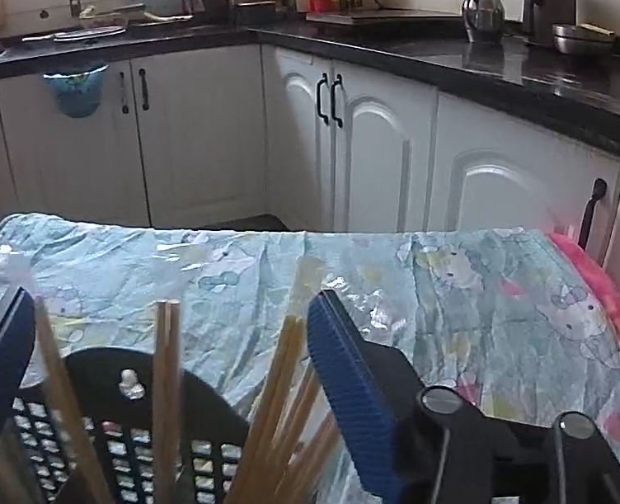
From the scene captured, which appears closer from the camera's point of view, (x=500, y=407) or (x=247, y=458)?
(x=247, y=458)

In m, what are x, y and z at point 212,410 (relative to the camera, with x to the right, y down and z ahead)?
(-0.039, 0.070, 0.213)

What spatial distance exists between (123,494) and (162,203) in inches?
56.06

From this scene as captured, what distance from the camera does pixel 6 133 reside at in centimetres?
125.7

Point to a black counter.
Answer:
[546,77]

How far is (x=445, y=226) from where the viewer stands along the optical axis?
0.918 meters

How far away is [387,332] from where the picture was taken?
46.7cm

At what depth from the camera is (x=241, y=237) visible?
63.2 centimetres

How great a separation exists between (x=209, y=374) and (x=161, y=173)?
123.7cm

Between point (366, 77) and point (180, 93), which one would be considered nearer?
point (366, 77)

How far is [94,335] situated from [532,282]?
0.462 m

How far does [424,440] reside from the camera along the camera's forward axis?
7.5 cm

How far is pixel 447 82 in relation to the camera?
790mm

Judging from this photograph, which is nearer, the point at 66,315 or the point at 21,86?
the point at 66,315

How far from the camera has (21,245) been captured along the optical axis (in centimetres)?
57.7

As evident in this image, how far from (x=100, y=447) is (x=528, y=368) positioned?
35.3 cm

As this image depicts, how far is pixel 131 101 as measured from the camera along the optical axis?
1.389 metres

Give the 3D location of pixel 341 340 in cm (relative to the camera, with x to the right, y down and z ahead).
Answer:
(0.7, 1.7, 9.8)
